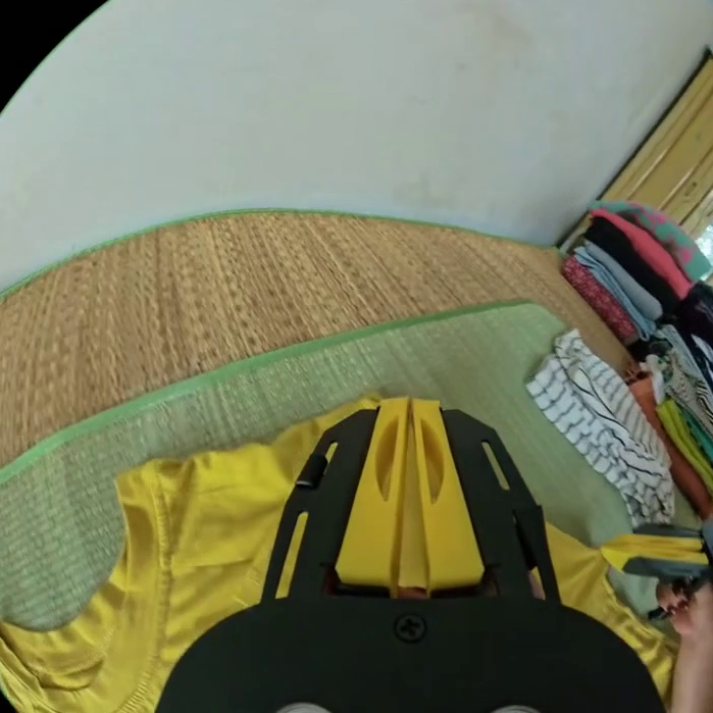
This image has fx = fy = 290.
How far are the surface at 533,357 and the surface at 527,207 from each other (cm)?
112

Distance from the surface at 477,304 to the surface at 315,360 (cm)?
54

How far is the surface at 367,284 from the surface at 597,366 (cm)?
76

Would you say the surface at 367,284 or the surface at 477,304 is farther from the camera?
surface at 477,304

